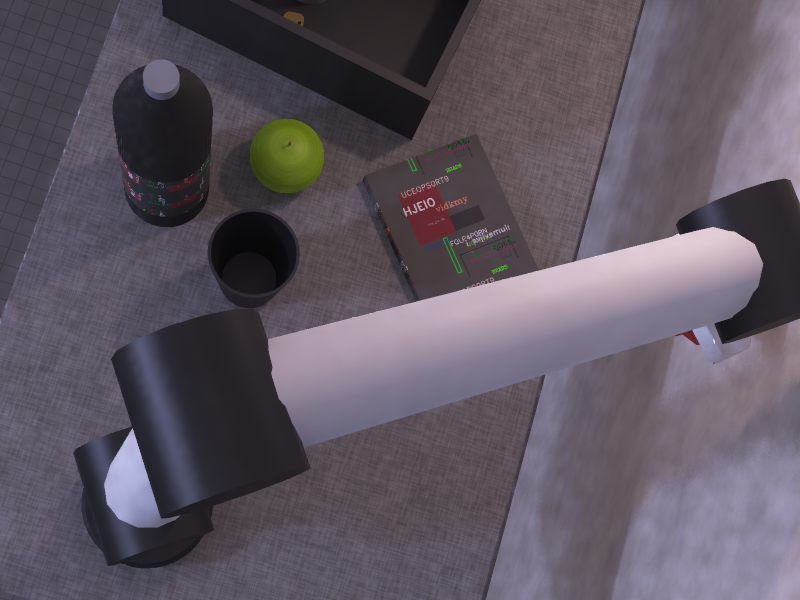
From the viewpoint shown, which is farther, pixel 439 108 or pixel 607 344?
pixel 439 108

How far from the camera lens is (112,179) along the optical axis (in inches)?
56.30

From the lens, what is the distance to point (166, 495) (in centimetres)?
82.0

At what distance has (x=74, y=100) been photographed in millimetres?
2210

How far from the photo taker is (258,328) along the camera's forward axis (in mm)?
852

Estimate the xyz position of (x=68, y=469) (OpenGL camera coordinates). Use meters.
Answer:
(-0.329, -0.168, -1.360)

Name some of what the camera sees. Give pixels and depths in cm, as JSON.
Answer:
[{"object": "book", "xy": [449, 220], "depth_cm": 145.7}, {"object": "bottle", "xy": [164, 142], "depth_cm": 119.1}]

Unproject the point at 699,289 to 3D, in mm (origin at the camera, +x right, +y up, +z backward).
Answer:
(224, 8, -1022)

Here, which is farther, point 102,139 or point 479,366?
point 102,139

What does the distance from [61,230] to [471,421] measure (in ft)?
1.536

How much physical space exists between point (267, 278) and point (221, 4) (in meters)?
0.283

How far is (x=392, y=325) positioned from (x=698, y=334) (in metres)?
0.433

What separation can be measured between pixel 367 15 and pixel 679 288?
2.076ft

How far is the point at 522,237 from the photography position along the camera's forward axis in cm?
146.5

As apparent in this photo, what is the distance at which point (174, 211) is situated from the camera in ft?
4.509

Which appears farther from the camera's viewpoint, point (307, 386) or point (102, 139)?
point (102, 139)

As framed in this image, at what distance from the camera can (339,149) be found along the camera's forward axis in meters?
1.474

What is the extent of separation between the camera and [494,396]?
1.441 metres
